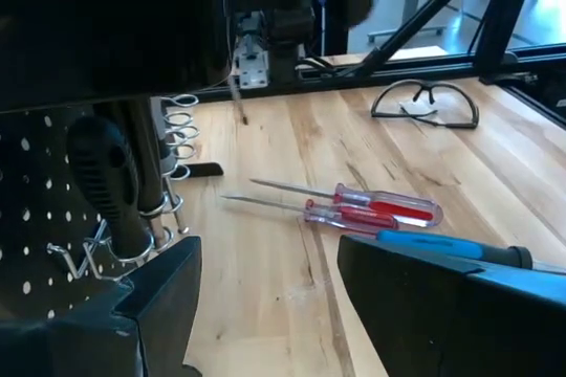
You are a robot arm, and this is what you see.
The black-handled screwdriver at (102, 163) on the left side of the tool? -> Yep
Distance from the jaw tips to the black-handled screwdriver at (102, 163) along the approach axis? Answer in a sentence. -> The forward offset of the black-handled screwdriver at (102, 163) from the gripper's fingertips along the approach axis is 0.049 m.
